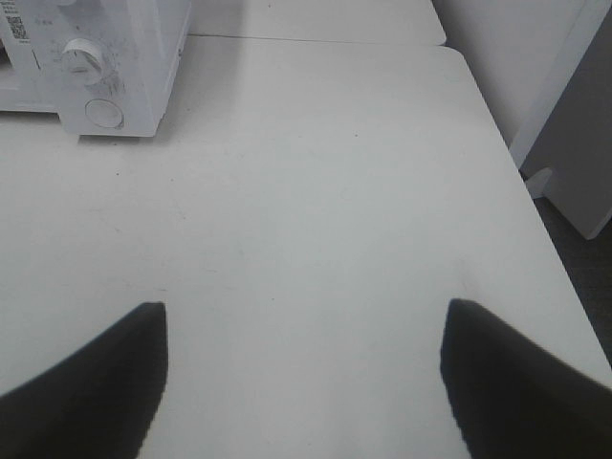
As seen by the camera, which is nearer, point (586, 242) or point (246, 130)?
point (246, 130)

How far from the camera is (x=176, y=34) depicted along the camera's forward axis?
59.1cm

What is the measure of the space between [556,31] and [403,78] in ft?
0.625

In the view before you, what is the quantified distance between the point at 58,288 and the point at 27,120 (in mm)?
243

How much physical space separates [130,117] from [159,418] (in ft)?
0.985

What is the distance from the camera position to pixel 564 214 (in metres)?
1.330

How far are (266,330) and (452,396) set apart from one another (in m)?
0.279

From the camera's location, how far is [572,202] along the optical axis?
1.297m

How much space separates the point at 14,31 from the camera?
42.1cm

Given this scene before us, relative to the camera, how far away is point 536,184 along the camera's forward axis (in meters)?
1.366

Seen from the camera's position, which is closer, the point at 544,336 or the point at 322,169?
the point at 544,336

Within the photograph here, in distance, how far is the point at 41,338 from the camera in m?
0.368

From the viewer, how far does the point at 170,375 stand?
1.157 feet

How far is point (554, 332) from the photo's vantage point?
396 mm

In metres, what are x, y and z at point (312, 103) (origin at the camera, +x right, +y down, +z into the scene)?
(0.008, -0.133, 0.597)

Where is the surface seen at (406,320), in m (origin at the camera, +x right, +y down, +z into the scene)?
(0.083, 0.091, 0.394)

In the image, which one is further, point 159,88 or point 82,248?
point 159,88
